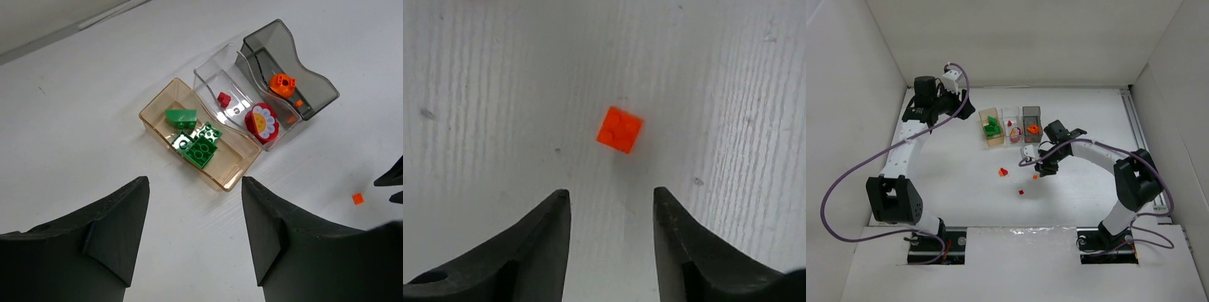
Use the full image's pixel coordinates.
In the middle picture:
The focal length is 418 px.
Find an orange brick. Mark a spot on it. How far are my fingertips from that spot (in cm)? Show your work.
Where the fingertips would meet: at (611, 199), depth ≈ 14.9 cm
Orange brick: at (619, 130), depth ≈ 18.1 cm
Forward = object depth - fingertip depth = 18.1 - 14.9 = 3.2 cm
Right of the fingertips ≈ 0.2 cm
Down from the fingertips ≈ -2.6 cm
Distance = sqrt(forward^2 + right^2 + down^2) = sqrt(3.2^2 + 0.2^2 + (-2.6)^2) = 4.1 cm
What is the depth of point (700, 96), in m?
0.18
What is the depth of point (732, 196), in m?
0.19
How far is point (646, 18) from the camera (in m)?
0.17
